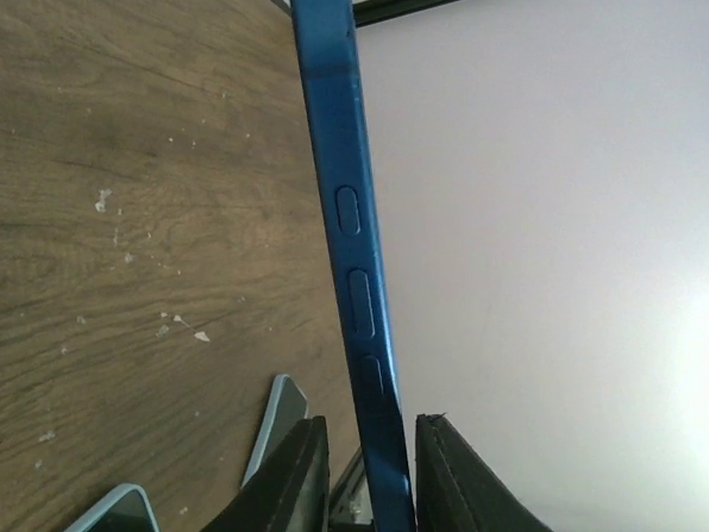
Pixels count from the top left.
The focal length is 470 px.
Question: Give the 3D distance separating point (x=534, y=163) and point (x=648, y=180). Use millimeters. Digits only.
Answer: 175

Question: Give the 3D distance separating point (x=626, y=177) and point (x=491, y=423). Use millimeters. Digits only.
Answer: 478

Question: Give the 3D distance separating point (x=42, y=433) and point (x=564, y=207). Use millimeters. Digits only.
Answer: 741

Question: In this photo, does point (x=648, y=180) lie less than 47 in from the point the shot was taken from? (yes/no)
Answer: yes

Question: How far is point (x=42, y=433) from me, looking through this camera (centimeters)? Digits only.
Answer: 28.6

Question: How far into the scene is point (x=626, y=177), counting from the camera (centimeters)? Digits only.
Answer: 72.4

